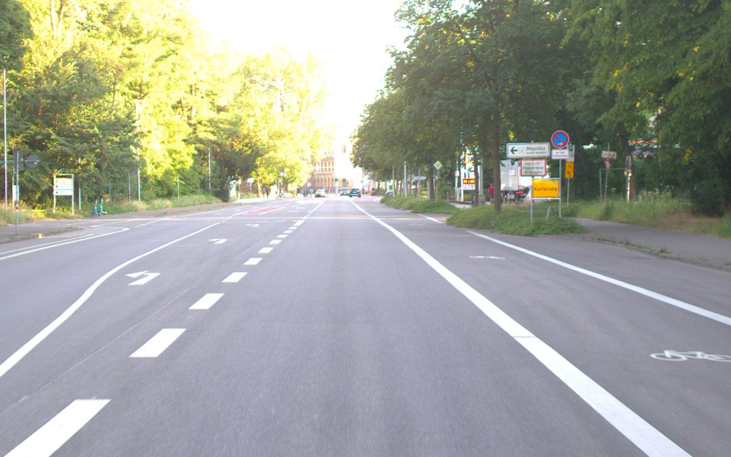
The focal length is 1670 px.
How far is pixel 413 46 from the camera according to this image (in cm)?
6188

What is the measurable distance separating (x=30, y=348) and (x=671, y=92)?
143 feet

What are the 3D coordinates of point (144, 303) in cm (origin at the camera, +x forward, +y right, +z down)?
(2123, -282, 96)

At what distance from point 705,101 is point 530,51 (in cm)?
1200

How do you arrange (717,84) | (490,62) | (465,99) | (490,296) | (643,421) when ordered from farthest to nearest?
(490,62), (465,99), (717,84), (490,296), (643,421)

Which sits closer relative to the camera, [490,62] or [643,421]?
[643,421]

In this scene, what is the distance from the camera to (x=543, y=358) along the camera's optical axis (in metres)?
14.7

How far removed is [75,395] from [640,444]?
13.8 ft

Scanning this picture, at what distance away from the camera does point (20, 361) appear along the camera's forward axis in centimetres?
1437

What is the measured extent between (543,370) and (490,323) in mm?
4368

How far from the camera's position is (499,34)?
196ft

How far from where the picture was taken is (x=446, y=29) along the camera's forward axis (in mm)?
62665

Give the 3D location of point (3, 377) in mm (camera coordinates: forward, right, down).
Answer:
(13171, -2867, 1174)

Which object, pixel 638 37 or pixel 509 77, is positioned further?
pixel 509 77

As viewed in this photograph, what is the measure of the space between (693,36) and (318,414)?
4228 centimetres

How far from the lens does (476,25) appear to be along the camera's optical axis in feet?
206

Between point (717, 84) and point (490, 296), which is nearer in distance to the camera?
point (490, 296)

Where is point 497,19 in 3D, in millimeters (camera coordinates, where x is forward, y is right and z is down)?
(61537, 4882, -7656)

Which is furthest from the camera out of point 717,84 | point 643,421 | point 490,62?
point 490,62

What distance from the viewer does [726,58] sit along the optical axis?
4869 cm

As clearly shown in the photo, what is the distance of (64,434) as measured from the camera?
10.0m

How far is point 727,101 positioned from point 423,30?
1529cm

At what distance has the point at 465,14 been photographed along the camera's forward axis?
209 feet
